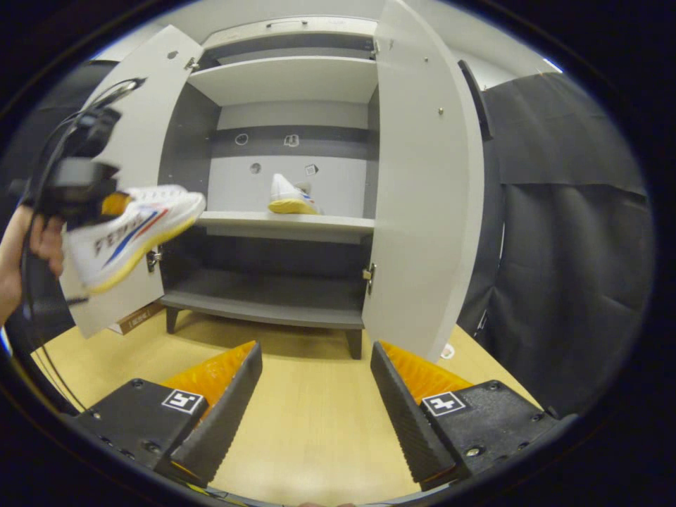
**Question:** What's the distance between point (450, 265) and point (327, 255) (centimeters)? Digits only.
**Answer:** 49.4

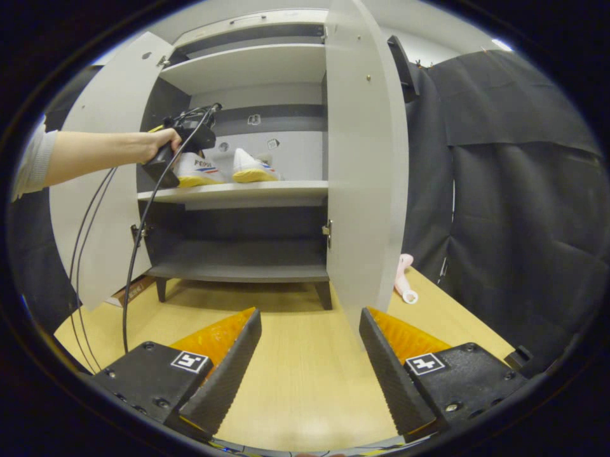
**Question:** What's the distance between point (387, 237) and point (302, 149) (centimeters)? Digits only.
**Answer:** 55.4

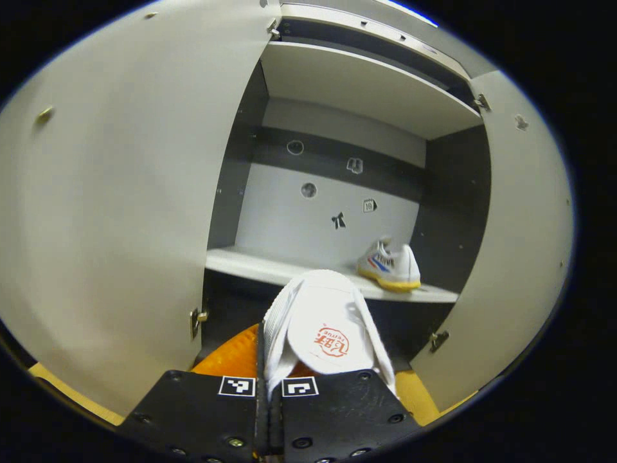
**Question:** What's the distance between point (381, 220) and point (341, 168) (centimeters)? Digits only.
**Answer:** 17.1

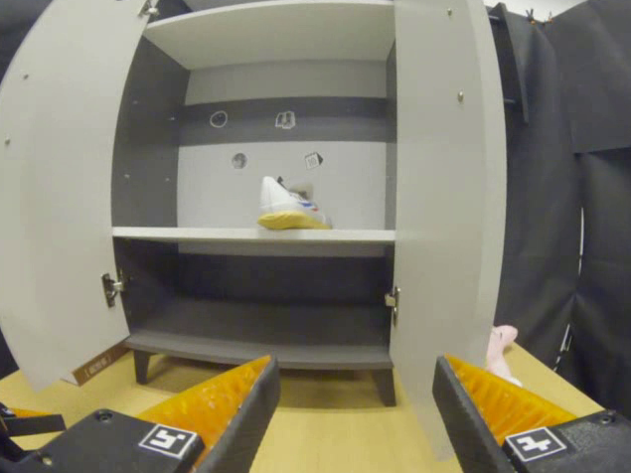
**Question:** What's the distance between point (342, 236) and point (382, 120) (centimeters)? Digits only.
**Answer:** 40.7

